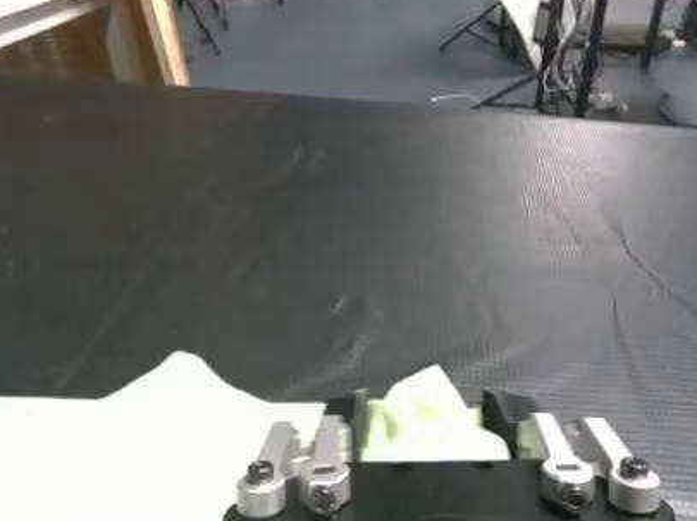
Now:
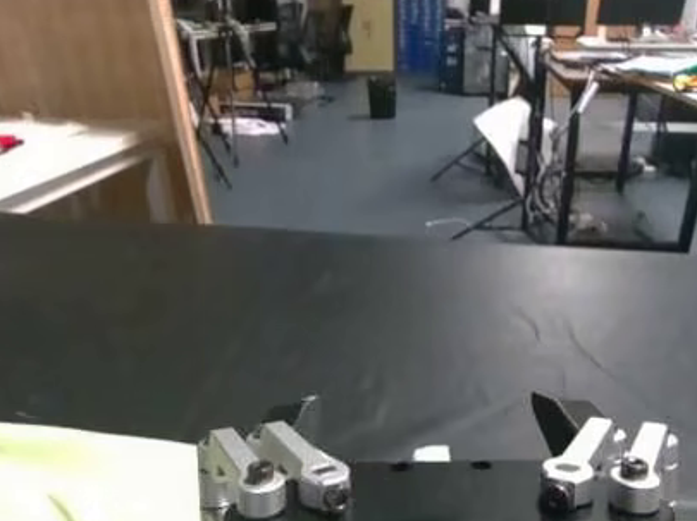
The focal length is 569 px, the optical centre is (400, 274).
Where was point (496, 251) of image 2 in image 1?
[514, 123]
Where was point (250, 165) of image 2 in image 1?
[240, 29]
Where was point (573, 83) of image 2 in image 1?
out of view
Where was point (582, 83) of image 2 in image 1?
out of view
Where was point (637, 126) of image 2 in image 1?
out of view
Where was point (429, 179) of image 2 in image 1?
[436, 49]
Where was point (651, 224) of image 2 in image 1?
[676, 107]
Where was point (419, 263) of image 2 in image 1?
[419, 138]
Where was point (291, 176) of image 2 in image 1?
[286, 42]
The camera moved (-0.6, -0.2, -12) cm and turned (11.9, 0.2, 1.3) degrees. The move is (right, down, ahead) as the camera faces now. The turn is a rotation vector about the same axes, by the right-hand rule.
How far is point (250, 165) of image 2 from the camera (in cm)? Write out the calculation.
In image 1: (240, 29)
Lens distortion: small
Corrected for the turn = (240, 29) rotated by (-11.9, -0.2, -1.3) degrees = (244, 163)
Shift in x = 244 - 250 = -6 px, too small to triangulate
Depth ~ 378.7 cm
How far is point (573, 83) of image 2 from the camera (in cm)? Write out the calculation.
In image 1: out of view, so can't triangulate
Depth ~ 202.3 cm
